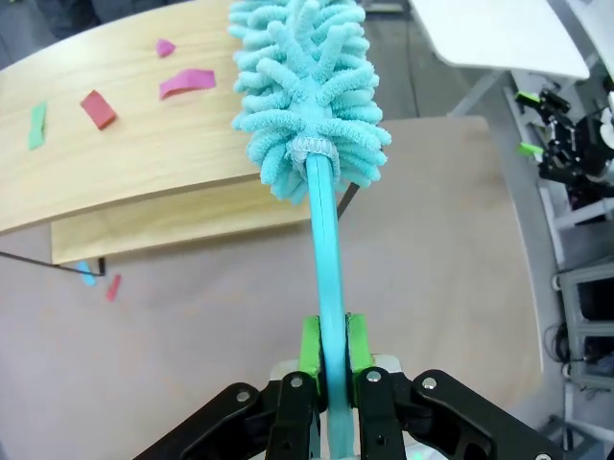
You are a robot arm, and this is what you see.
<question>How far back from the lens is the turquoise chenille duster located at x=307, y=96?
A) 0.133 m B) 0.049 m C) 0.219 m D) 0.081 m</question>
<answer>A</answer>
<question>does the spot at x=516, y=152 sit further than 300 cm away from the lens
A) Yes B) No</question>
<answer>B</answer>
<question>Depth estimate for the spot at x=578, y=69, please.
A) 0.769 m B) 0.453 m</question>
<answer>A</answer>
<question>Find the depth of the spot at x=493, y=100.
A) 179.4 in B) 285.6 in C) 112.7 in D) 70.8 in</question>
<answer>D</answer>
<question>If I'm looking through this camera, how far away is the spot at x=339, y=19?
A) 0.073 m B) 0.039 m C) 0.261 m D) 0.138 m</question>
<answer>D</answer>
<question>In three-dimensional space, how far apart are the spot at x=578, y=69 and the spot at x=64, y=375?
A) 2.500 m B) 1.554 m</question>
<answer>B</answer>
